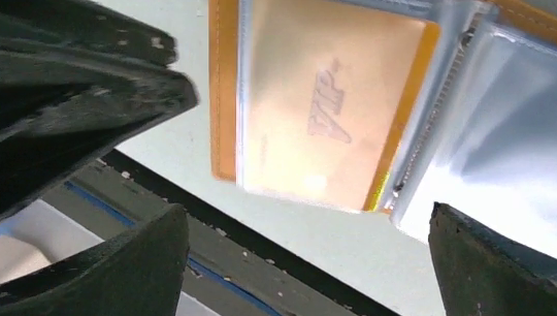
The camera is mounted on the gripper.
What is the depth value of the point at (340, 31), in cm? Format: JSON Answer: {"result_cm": 12.5}
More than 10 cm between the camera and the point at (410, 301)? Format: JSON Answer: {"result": true}
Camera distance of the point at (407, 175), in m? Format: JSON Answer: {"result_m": 0.157}
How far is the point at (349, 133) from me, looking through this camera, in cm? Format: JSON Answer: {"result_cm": 15.2}
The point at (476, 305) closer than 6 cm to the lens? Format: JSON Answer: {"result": false}
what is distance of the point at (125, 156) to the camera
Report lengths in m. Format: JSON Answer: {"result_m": 0.293}
